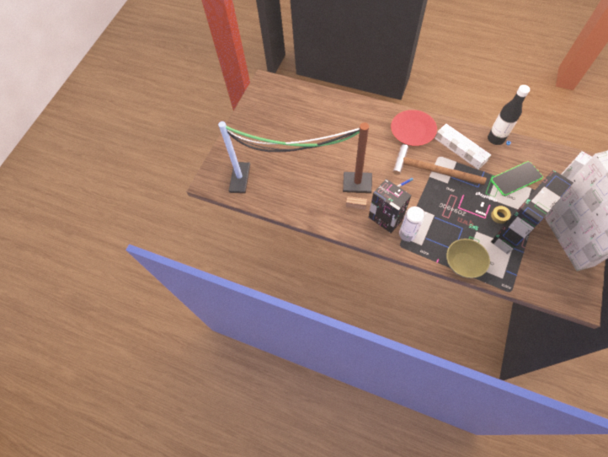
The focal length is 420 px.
| the bowl seen at (467, 258) camera distance | 1.26 meters |
| relative depth the box seen at (462, 146) wrt the can seen at (411, 223) | 0.21 meters |
| camera-to-plate seen at (413, 127) distance | 1.49 meters |
| point (509, 126) depth | 1.35 meters |
| point (332, 163) vs point (88, 385) farther | point (88, 385) |
